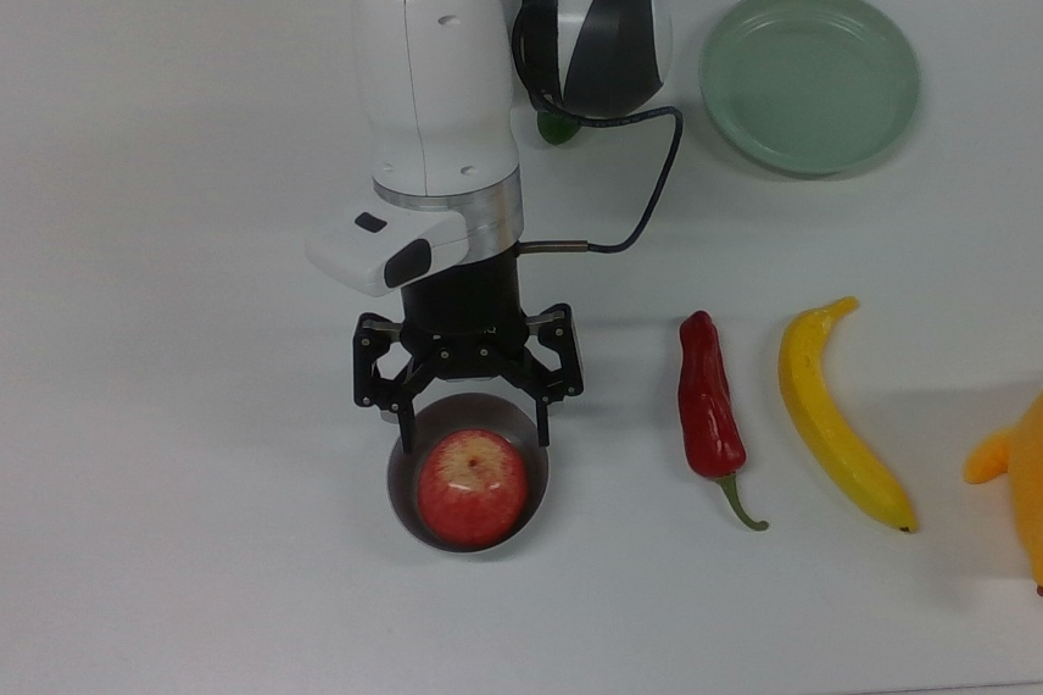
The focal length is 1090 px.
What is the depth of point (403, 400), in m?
0.725
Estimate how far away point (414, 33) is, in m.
0.567
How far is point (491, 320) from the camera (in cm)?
67.5
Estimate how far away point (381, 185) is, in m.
0.627
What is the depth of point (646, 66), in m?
0.663
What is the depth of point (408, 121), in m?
0.591
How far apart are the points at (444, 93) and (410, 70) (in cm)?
2.1
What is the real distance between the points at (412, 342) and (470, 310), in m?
0.063
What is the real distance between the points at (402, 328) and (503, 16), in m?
0.224
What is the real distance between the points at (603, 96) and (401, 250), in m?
0.160
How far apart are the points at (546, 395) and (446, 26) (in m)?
0.272
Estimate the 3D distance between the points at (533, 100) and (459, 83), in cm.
10.9
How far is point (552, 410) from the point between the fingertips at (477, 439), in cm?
6.2
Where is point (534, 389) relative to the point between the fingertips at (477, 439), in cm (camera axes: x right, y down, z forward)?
4.4, -3.9, -3.5
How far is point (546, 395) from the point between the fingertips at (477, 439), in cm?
7.0
